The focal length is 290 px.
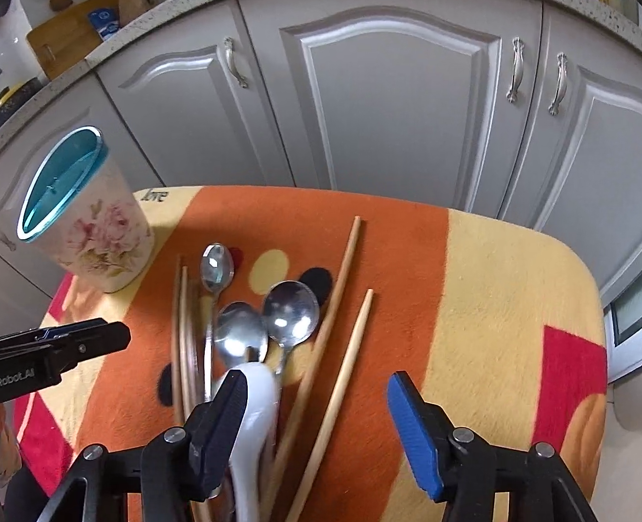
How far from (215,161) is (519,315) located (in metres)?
0.692

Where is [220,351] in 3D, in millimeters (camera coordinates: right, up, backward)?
(-69, -60, -186)

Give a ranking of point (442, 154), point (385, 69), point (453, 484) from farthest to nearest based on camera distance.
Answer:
point (442, 154) → point (385, 69) → point (453, 484)

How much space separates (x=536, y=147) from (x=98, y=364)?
0.652m

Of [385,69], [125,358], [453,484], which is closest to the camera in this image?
[453,484]

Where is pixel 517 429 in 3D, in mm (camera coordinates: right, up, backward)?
(123, -97, -128)

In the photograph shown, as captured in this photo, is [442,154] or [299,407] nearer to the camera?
[299,407]

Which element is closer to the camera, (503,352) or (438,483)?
(438,483)

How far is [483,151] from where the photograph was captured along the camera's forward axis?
0.425 metres

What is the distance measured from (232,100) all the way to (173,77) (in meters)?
0.149

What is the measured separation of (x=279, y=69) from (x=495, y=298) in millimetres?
470

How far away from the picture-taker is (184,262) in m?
0.252

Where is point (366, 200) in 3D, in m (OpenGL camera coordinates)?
(0.041, 0.055, -0.258)

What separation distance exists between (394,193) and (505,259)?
15.84 inches

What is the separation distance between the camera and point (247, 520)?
106mm

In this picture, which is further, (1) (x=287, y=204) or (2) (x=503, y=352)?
(1) (x=287, y=204)

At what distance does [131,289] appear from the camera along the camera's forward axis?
0.807 feet

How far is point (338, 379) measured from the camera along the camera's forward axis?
0.166 m

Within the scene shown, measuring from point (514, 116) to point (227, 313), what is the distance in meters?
0.478

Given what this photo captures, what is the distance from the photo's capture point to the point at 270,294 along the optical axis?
7.66 inches

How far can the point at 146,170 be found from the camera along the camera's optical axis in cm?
73.4

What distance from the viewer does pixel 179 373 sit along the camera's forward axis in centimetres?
18.4

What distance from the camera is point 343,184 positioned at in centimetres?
61.0
